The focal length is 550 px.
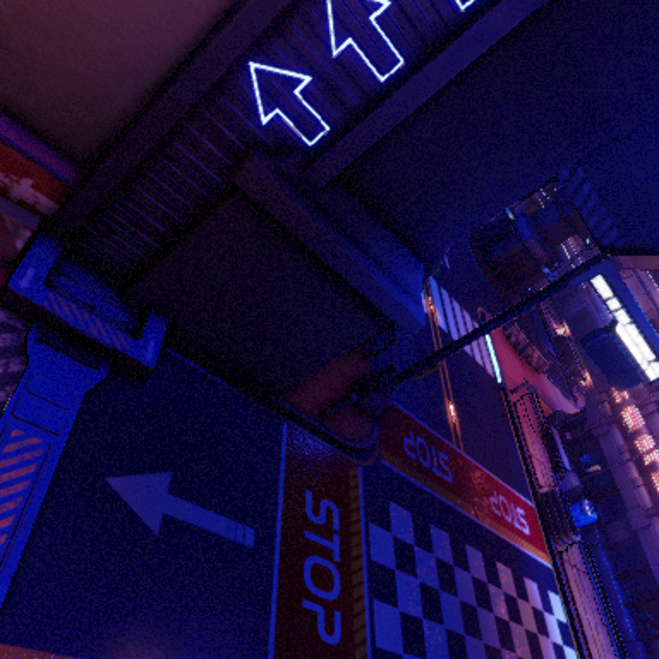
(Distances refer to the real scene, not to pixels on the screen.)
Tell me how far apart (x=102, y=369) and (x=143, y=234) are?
2.43m

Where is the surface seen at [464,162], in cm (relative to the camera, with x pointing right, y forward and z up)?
(226, 905, 274)

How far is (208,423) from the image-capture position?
35.4 feet

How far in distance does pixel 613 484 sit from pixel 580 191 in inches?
704

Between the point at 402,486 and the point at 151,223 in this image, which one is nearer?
the point at 151,223

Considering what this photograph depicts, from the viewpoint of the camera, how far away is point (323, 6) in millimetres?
7572

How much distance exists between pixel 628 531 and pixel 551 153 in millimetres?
20812

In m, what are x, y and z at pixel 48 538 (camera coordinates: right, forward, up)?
(-3.69, 7.55, -2.80)

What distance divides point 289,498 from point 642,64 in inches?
382

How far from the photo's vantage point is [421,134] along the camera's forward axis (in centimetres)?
876

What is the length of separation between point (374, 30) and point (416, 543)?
38.0 feet

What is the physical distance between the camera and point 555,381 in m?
37.4

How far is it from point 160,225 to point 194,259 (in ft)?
2.61

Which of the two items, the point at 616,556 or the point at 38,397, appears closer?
the point at 38,397

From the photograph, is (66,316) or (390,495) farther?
(390,495)

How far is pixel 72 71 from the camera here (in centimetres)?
873

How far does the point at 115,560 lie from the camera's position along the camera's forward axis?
26.3 feet

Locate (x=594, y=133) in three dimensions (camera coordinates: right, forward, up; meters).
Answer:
(4.30, 8.67, 3.15)

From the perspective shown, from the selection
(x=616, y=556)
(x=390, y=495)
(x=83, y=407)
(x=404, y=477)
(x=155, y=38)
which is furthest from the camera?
(x=616, y=556)

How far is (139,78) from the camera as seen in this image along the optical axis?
8.79 metres

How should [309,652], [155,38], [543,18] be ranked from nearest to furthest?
[543,18] < [155,38] < [309,652]

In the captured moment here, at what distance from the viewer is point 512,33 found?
776 cm

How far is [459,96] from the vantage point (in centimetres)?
836
